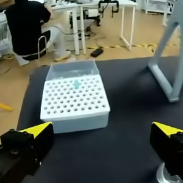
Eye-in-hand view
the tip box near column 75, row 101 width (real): 5.2 inches
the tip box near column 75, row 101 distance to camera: 10.0 inches
